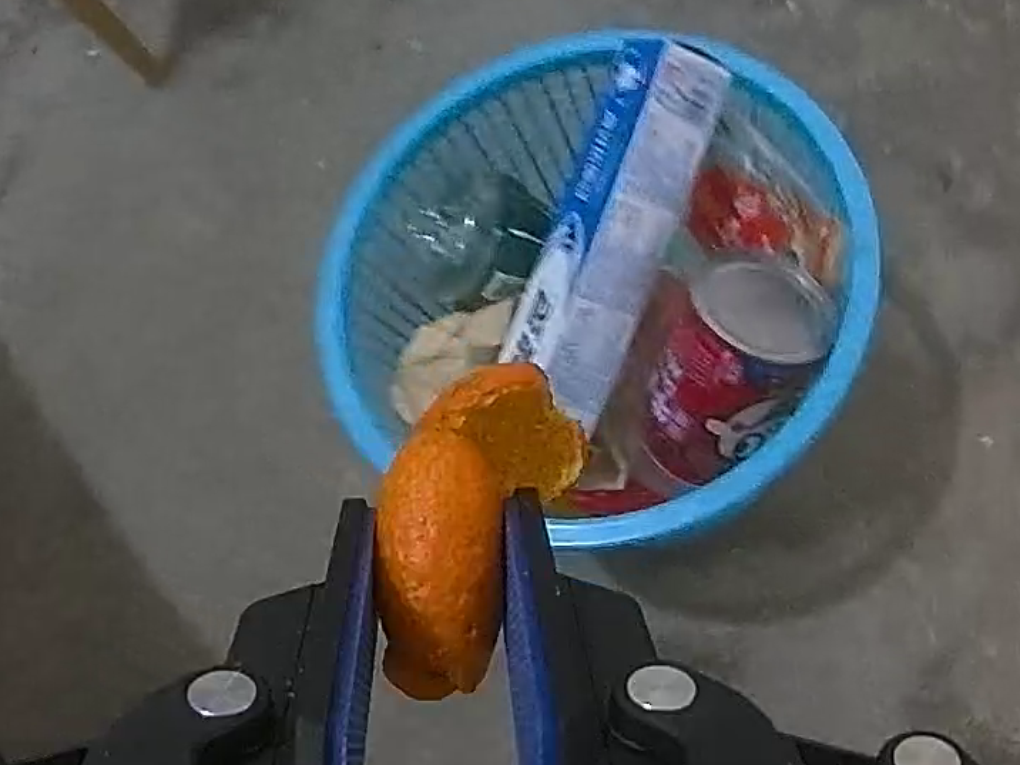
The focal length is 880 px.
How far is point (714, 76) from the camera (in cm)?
34.9
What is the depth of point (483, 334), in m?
0.42
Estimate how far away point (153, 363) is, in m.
0.73
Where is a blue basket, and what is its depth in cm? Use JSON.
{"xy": [516, 114], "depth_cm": 44.3}
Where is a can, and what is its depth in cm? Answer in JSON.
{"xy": [745, 345], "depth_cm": 31.8}
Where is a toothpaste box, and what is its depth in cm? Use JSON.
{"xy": [580, 306], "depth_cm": 37.1}
